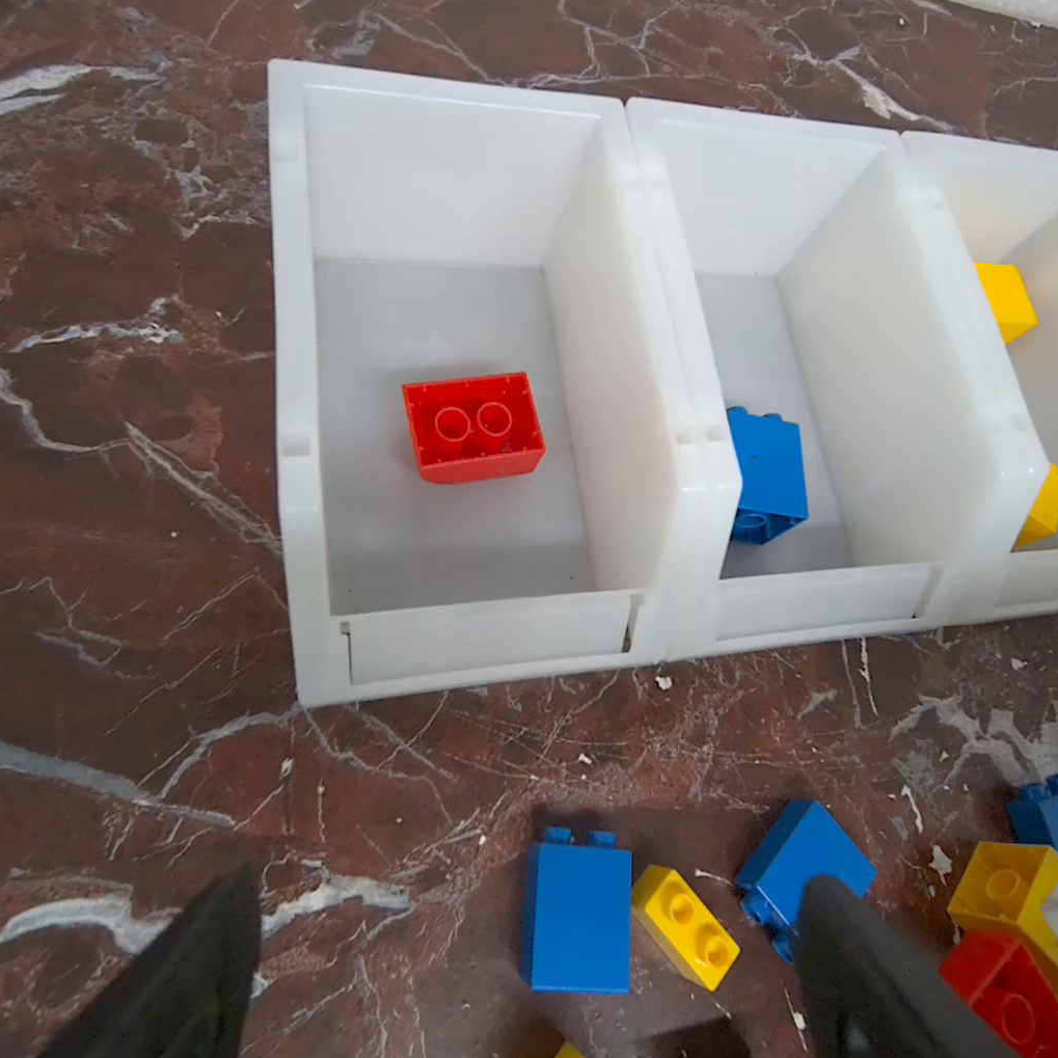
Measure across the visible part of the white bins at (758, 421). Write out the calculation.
True span ≈ 18.4 cm
Endpoints: (727, 110), (781, 646)
Span in the image = √((781 - 727)² + (646 - 110)²) = 539 px
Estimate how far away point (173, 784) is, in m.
0.216
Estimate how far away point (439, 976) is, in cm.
21.8
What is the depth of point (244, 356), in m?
0.267
